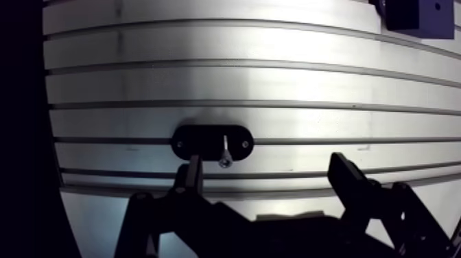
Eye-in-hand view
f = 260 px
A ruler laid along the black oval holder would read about 10.7 cm.
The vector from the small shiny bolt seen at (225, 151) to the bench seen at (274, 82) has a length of 10.5 cm.
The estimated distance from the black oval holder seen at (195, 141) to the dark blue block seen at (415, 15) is 32.0 cm.
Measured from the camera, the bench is 31.9 cm away.
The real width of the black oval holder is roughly 4.4 cm.
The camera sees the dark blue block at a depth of 22.9 cm.
